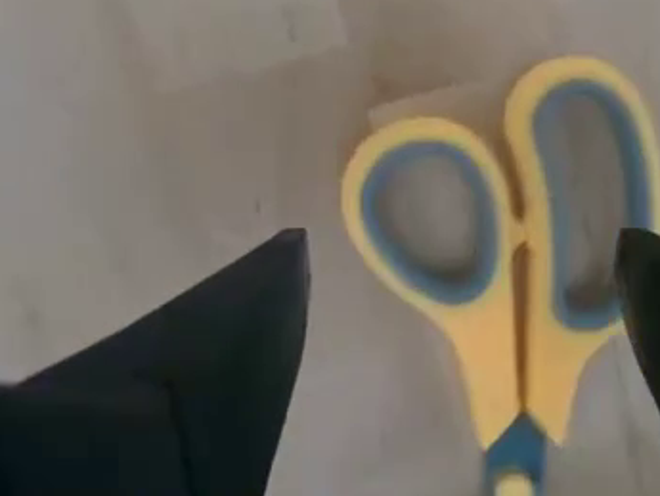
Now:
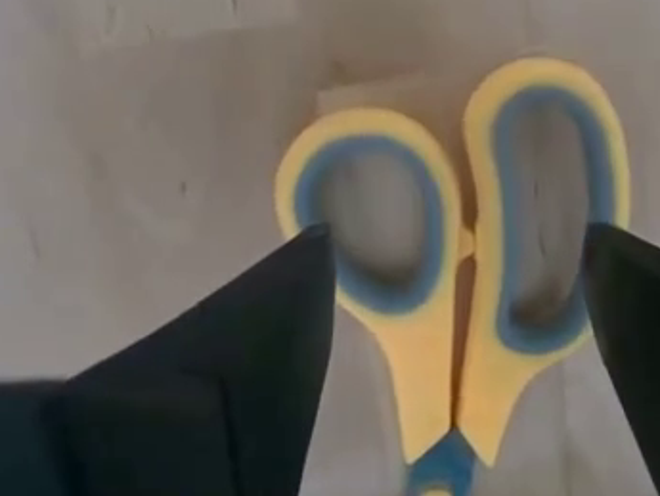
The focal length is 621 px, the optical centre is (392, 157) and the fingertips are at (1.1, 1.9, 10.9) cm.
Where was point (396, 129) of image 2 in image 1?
[445, 133]
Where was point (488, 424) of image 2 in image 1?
[555, 403]
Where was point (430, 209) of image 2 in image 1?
[481, 206]
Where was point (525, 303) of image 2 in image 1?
[577, 285]
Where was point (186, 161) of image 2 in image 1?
[258, 182]
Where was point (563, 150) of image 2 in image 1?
[598, 140]
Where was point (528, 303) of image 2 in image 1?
[580, 285]
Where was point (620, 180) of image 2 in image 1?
[654, 164]
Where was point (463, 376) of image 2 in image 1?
[528, 357]
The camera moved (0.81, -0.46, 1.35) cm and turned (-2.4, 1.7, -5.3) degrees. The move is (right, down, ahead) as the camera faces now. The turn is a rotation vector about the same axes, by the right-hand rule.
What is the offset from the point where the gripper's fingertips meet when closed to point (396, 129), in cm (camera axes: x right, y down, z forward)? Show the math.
In image 1: (445, 133)
Lens distortion: small
Corrected for the turn = (445, 133) rotated by (2.4, -1.7, 5.3) degrees = (430, 111)
Disparity in x = 430 - 396 = 34 px
Pixels from centre = 430 - 392 = 38 px
Depth = (focal length * move right - pixels from centre * move ahead) / disparity = (621 * 0.81 - 38 * 1.35) / 34 = (503.01 - 51.3) / 34 = 451.71 / 34 = 13.3 cm
Right of the camera = (x - centre x) * depth / focal length = (396 - 392) * 13.3 / 621 = 0.1 cm
Down from the camera = (y - centre y) * depth / focal length = (129 - 157) * 13.3 / 621 = -0.6 cm
From the fingertips = (right, down, depth) - fingertips = (0.1, -0.6, 13.3) - (1.1, 1.9, 10.9) = (-1.0, -2.5, 2.4) cm
Between the fingers? no
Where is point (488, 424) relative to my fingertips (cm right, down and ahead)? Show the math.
In image 1: (555, 403)
Lens distortion: small
Corrected for the turn = (555, 403) rotated by (2.4, -1.7, 5.3) degrees = (511, 385)
Disparity in y = 385 - 424 = -39 px
Pixels from centre = 385 - 157 = 228 px
Depth = (focal length * move down - pixels from centre * move ahead) / disparity = (621 * (-0.46) - 228 * 1.35) / (-39) = (-285.66 - 307.8) / (-39) = -593.46 / (-39) = 15.2 cm
Right of the camera = (x - centre x) * depth / focal length = (488 - 392) * 15.2 / 621 = 2.3 cm
Down from the camera = (y - centre y) * depth / focal length = (424 - 157) * 15.2 / 621 = 6.5 cm
From the fingertips = (right, down, depth) - fingertips = (2.3, 6.5, 15.2) - (1.1, 1.9, 10.9) = (1.2, 4.6, 4.3) cm
Between the fingers? no
